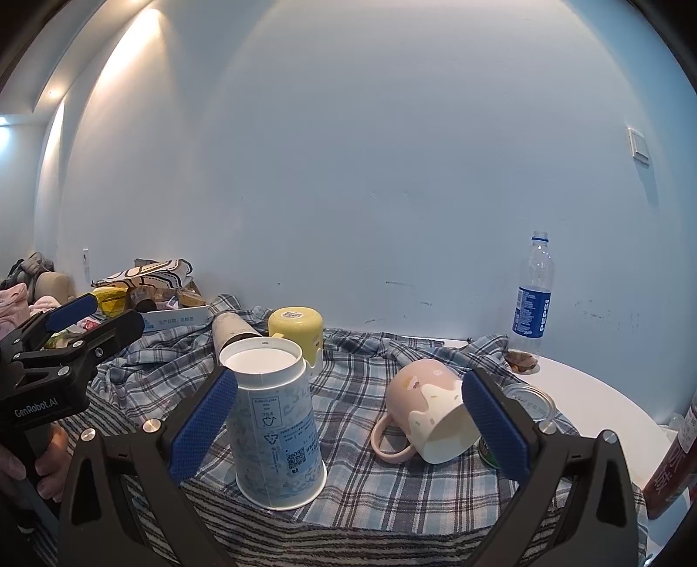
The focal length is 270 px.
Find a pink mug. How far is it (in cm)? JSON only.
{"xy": [424, 394], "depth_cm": 22.3}
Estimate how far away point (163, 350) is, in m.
0.356
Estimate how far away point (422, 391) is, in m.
0.229
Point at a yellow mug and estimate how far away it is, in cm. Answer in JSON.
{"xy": [301, 326], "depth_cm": 36.6}
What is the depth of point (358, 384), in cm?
37.1
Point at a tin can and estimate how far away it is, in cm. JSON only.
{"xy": [536, 402], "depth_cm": 19.5}
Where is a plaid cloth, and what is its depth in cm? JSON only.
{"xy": [417, 500], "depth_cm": 17.3}
